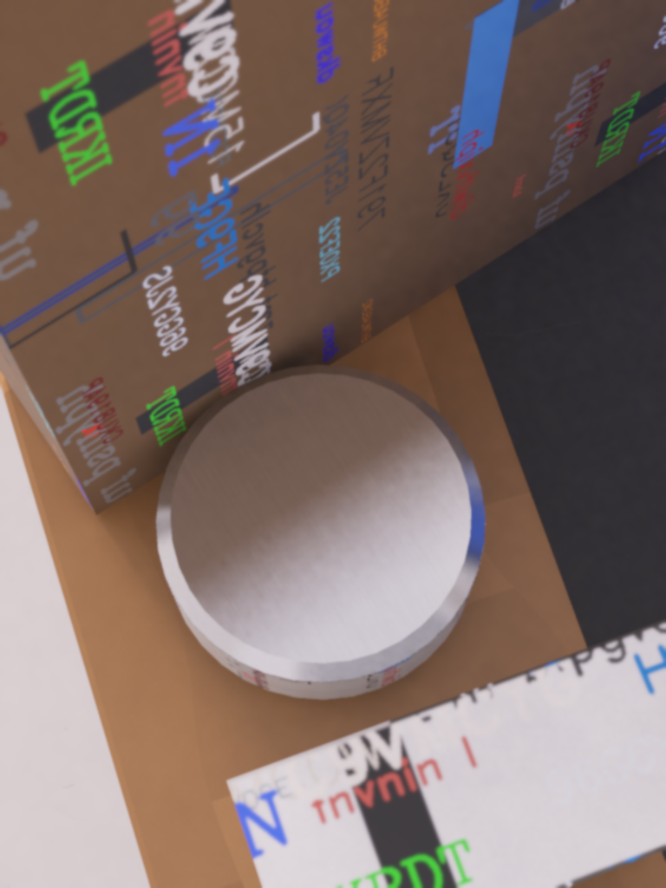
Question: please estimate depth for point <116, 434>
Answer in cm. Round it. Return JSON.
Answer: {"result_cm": 40}

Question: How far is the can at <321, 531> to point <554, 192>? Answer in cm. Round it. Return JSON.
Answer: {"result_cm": 12}

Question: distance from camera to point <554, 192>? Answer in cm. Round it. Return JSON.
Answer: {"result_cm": 44}

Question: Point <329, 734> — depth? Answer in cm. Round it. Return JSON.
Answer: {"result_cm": 42}

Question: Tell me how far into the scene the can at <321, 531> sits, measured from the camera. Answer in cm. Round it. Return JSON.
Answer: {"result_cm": 40}

